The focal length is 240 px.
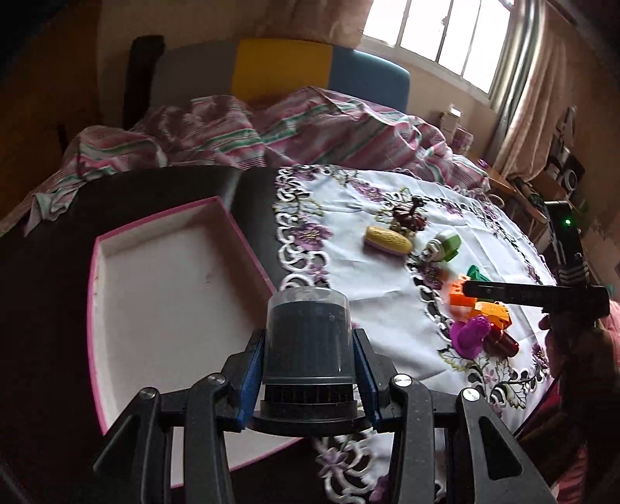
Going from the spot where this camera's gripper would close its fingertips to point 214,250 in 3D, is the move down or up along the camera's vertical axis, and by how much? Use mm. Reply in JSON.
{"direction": "up", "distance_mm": 60}

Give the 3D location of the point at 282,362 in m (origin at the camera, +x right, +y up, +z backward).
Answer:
(-0.010, -0.036, -0.090)

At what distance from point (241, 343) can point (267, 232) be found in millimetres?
160

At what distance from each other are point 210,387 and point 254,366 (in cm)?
2.0

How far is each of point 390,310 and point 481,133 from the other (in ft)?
5.734

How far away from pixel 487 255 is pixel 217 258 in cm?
49.9

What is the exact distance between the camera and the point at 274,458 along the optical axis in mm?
145

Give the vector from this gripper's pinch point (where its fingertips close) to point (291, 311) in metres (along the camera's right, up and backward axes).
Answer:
(-0.006, 0.017, 0.030)

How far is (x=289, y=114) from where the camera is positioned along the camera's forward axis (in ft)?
2.014

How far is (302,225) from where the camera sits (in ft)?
1.102

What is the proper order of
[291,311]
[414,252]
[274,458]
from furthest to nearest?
[414,252], [274,458], [291,311]

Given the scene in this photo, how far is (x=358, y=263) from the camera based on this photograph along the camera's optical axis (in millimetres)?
307

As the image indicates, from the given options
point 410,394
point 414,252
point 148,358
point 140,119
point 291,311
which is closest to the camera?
point 410,394

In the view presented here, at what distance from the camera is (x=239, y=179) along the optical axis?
412 mm

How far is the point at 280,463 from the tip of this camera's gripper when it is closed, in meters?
0.121

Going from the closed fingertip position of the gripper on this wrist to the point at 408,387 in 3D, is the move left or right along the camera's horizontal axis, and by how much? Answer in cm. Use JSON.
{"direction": "right", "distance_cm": 3.5}

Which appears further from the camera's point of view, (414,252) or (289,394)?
(414,252)

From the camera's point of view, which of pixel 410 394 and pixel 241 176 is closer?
pixel 410 394

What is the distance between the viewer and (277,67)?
66.0 centimetres

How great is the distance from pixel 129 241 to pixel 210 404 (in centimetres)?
29.6

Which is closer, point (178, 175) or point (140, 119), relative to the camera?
point (178, 175)

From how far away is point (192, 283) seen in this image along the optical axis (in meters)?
0.239

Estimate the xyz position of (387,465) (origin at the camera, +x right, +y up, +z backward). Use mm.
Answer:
(69, -169, -146)

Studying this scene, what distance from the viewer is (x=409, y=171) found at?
0.546m

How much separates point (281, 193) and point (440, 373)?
1.146 ft

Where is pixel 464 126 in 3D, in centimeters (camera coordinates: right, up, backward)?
(103.6, 95.4, -110.3)

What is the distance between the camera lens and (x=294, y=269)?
0.279m
